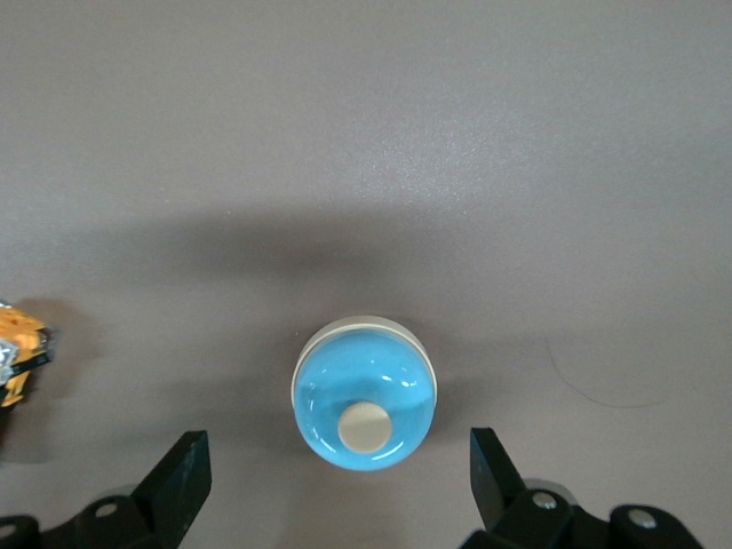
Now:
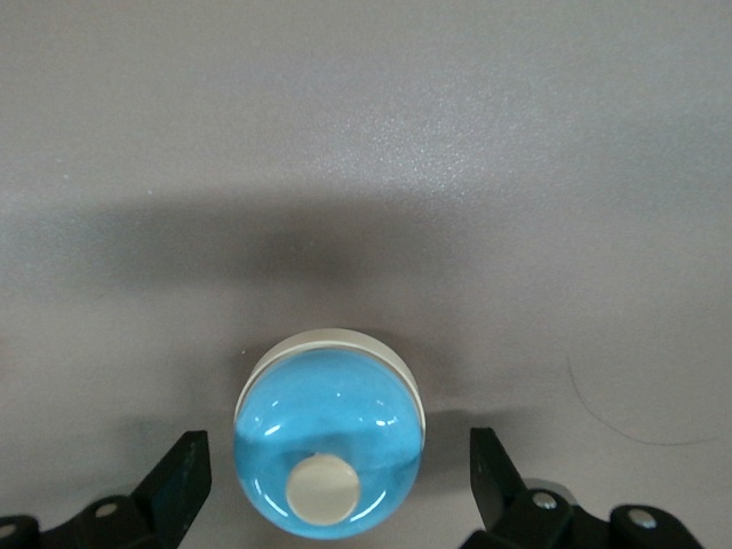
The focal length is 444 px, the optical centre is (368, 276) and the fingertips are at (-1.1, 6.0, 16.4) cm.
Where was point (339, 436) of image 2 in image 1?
[375, 391]
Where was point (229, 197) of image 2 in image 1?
[287, 216]
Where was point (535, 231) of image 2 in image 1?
[520, 241]
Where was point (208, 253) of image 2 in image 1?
[271, 258]
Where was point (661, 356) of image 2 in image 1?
[621, 337]
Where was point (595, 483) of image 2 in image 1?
[566, 439]
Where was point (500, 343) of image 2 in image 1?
[493, 327]
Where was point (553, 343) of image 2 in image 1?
[534, 327]
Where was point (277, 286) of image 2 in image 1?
[323, 283]
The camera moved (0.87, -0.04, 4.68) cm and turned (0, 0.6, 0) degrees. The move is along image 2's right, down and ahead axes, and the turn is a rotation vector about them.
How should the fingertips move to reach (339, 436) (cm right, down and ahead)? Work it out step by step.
Match in image 1: (375, 391)
Lens distortion: small
Corrected for the turn = (375, 391) rotated by (0, -0.6, 0) degrees = (370, 391)
Shift in y = 391 - 436 = -45 px
Pixels from centre = 391 - 276 = 115 px
Depth = (focal length * move down - pixels from centre * move ahead) / shift = (444 * (-0.04) - 115 * 4.68) / (-45) = (-17.76 - 538.2) / (-45) = -555.96 / (-45) = 12.4 cm
Right of the camera = (x - centre x) * depth / focal length = (339 - 368) * 12.4 / 444 = -0.8 cm
Down from the camera = (y - centre y) * depth / focal length = (436 - 276) * 12.4 / 444 = 4.5 cm
Offset = (right, down, depth) - fingertips = (-0.8, 4.5, 12.4) - (-1.1, 6.0, 16.4) = (0.3, -1.5, -4.0) cm
Is that point where the fingertips would close? no
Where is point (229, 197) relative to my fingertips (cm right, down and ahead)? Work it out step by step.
Match in image 1: (287, 216)
Lens distortion: small
Corrected for the turn = (287, 216) rotated by (0, -0.6, 0) degrees = (282, 216)
Shift in x = 282 - 229 = 53 px
Pixels from centre = 282 - 368 = -86 px
Depth = (focal length * move right - pixels from centre * move ahead) / shift = (444 * 0.87 - (-86) * 4.68) / 53 = (386.28 - (-402.48)) / 53 = 788.76 / 53 = 14.9 cm
Right of the camera = (x - centre x) * depth / focal length = (229 - 368) * 14.9 / 444 = -4.7 cm
Down from the camera = (y - centre y) * depth / focal length = (197 - 276) * 14.9 / 444 = -2.7 cm
Offset = (right, down, depth) - fingertips = (-4.7, -2.7, 14.9) - (-1.1, 6.0, 16.4) = (-3.6, -8.7, -1.5) cm
Is that point where the fingertips would close? no
